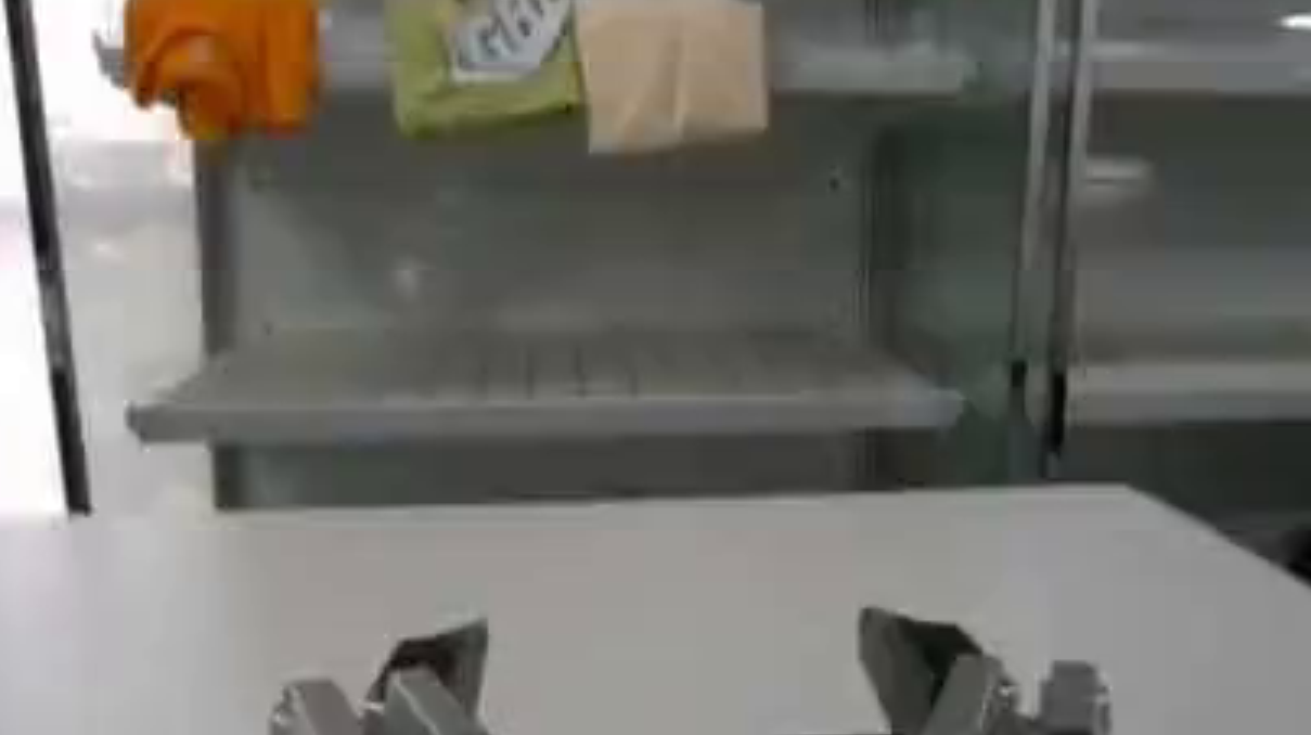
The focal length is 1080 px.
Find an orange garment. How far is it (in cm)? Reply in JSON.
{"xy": [222, 37], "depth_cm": 105.3}
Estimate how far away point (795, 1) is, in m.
1.488
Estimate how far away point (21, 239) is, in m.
1.663
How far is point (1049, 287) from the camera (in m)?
1.081
